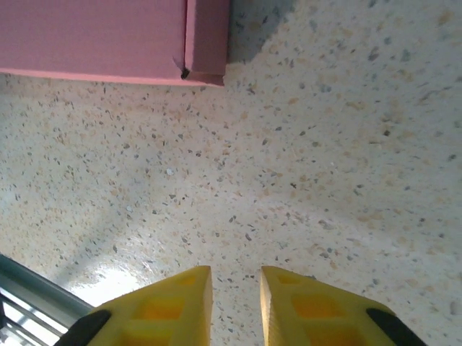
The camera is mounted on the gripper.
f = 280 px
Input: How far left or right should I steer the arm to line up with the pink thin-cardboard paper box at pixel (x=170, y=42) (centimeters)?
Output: left 2cm
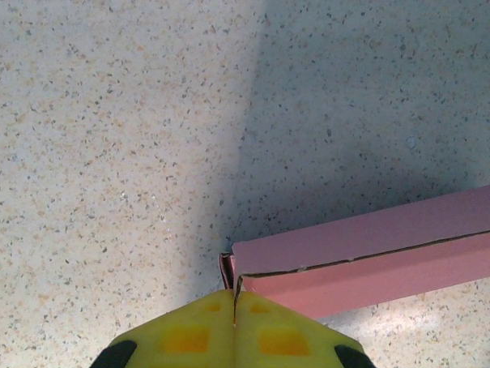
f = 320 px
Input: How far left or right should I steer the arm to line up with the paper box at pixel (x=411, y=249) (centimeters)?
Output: right 7cm
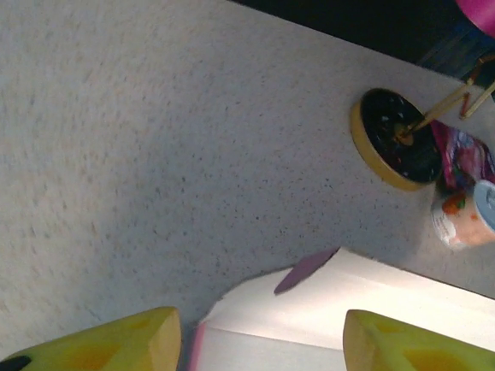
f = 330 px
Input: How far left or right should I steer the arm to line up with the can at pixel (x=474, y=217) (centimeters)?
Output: right 26cm
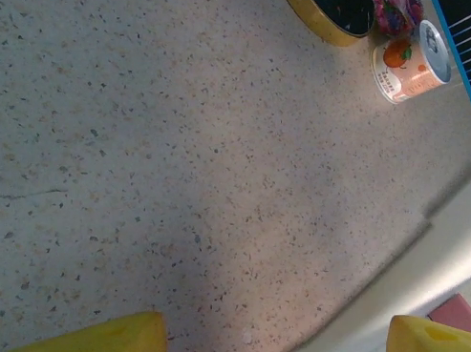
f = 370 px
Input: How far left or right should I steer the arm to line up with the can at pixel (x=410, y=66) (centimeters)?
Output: right 15cm
